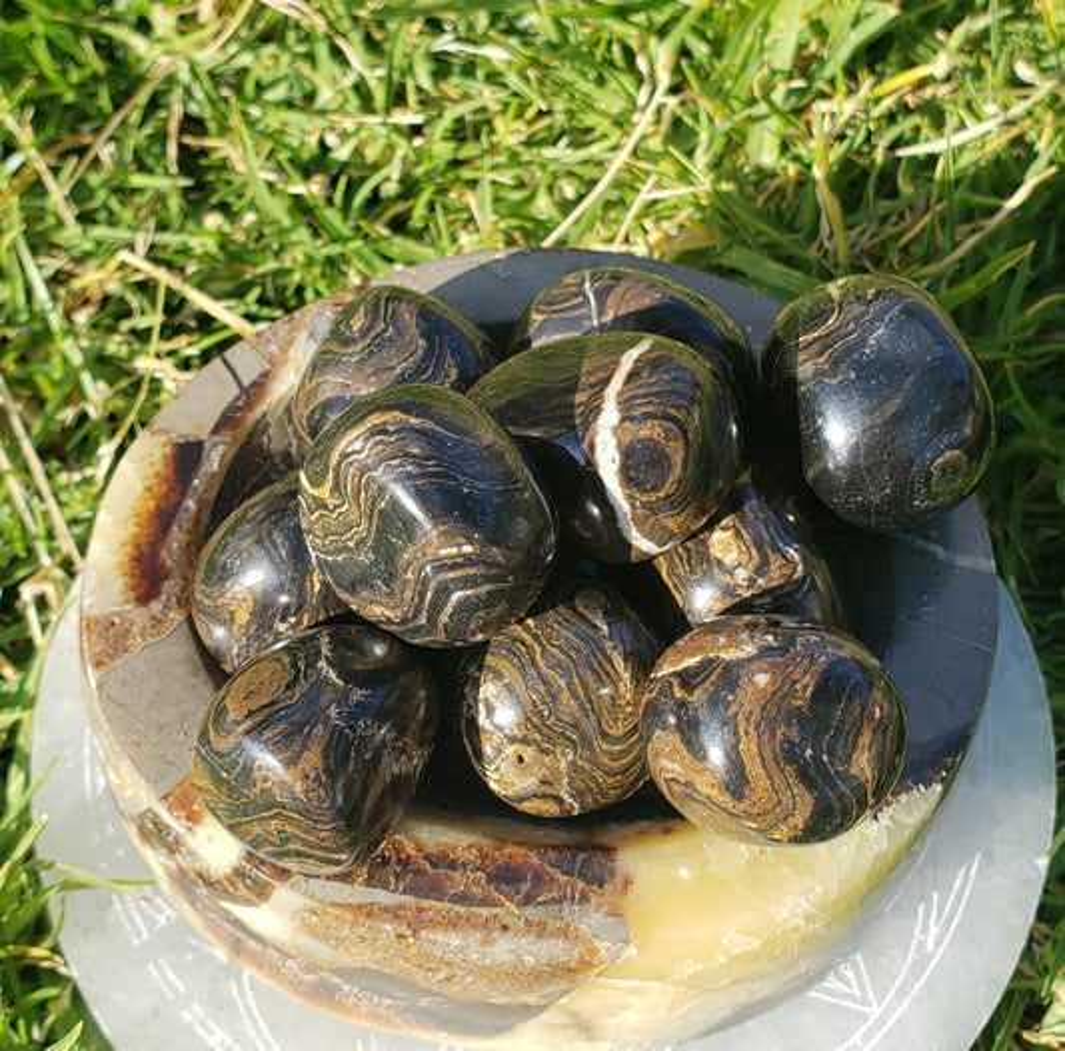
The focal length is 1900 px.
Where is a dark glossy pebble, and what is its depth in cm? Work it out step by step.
Pixel: (622, 436)
Opposite edges: (508, 358), (720, 504)
Apparent span = sqrt((720 - 508)**2 + (504 - 358)**2) = 257 px
Actual span ~ 2.8 cm
Depth = focal length * actual span / apparent span = 1900 * 2.8 / 257 = 20.7 cm
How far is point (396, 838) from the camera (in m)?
0.209
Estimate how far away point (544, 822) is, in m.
0.214
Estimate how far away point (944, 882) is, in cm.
26.3
